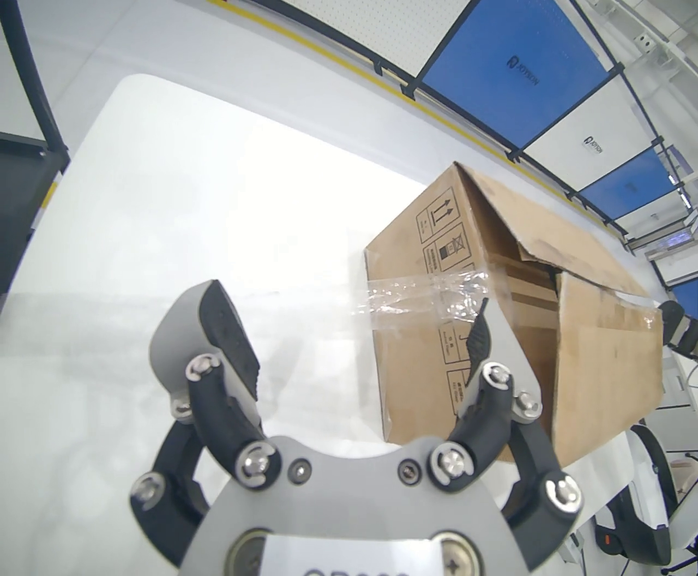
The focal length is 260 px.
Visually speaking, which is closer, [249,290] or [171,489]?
[171,489]

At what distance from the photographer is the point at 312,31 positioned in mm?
1784

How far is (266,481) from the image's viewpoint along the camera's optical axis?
5.4 centimetres

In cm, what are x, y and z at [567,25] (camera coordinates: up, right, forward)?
(200.6, 161.5, 171.4)

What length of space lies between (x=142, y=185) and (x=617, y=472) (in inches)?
36.62

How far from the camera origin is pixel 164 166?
0.27m

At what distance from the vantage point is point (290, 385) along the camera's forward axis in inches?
9.82

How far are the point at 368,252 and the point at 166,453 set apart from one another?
0.973 feet

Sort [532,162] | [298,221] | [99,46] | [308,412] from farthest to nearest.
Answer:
[532,162] > [99,46] > [298,221] > [308,412]

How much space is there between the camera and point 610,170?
3104 millimetres

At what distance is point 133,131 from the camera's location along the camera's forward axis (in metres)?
0.26

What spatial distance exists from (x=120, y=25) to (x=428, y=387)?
6.372 ft

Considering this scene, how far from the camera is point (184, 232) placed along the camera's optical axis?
0.25 metres

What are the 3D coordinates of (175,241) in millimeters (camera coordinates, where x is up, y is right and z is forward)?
(45, -175, 247)

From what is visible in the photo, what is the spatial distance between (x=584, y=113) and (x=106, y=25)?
3.73 meters

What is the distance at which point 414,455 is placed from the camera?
0.06 m

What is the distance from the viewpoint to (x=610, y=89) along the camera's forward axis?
7.042ft

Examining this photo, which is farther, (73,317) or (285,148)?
(285,148)

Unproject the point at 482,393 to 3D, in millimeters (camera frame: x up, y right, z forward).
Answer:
(-32, 38, 78)

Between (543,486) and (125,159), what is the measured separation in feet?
1.26

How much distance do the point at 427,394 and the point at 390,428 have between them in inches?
2.82

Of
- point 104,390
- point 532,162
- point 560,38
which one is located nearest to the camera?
point 104,390

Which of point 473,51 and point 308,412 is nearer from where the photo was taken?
point 308,412
